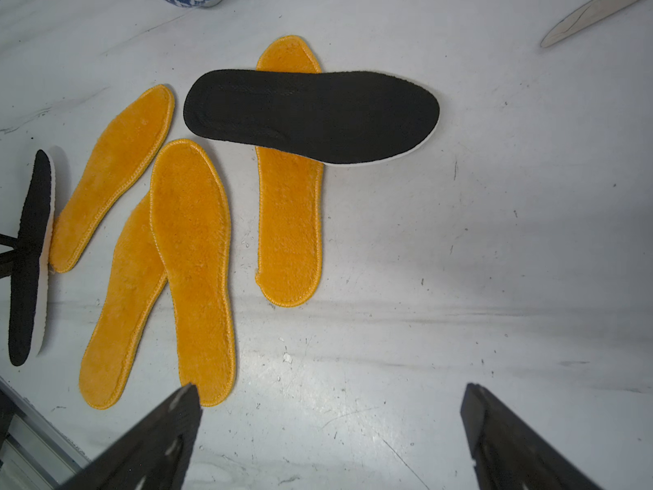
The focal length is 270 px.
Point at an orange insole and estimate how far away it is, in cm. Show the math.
Pixel: (189, 205)
Edge pixels: (175, 140), (224, 398)
Apparent size = sqrt((224 - 175)^2 + (398 - 140)^2) = 263 px
Actual size: about 23.9 cm
Distance = focal length * actual size / apparent size = 270 * 23.9 / 263 = 24.5 cm
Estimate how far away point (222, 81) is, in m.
0.271
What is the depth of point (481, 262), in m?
0.205
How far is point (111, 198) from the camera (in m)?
0.311
